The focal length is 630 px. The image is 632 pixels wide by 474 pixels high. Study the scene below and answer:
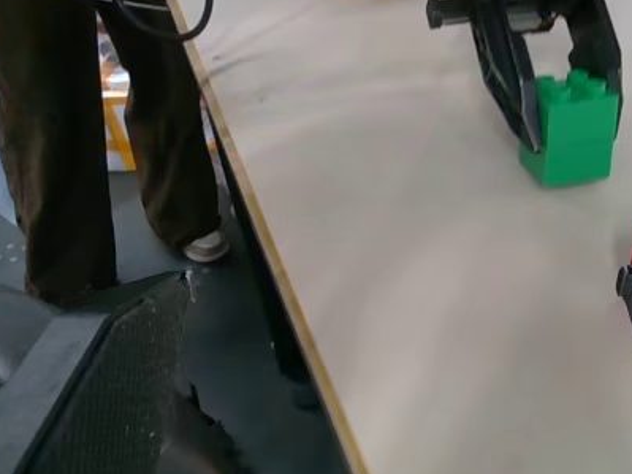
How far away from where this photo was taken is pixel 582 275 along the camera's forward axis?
0.751ft

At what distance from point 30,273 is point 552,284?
1110 mm

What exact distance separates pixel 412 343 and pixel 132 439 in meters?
0.150

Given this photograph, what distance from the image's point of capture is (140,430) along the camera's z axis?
8.2cm

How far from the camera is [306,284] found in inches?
9.84

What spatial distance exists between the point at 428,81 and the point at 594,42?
10.9cm

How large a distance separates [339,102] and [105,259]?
0.929 meters

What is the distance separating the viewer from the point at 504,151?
0.296 m

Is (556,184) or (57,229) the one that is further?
(57,229)

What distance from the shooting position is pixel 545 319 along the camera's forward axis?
216 millimetres

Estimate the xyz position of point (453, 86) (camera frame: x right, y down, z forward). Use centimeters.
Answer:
(8.0, -8.7, 35.4)

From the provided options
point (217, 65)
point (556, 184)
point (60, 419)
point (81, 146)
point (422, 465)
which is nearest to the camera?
point (60, 419)

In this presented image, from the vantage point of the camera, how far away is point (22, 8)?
0.951 metres

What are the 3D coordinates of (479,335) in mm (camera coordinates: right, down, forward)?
(57, 35, 215)

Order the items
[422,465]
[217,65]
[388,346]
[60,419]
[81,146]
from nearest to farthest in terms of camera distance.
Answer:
1. [60,419]
2. [422,465]
3. [388,346]
4. [217,65]
5. [81,146]

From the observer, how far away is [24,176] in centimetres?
108.5

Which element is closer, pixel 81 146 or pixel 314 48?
pixel 314 48

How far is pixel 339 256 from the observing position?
259 millimetres

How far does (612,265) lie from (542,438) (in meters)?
0.084

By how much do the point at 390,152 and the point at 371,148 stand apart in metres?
0.012

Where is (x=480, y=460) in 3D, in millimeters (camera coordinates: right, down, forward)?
(49, 66, 179)

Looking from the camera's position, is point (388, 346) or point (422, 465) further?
point (388, 346)

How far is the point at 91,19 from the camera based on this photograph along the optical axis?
102.2cm
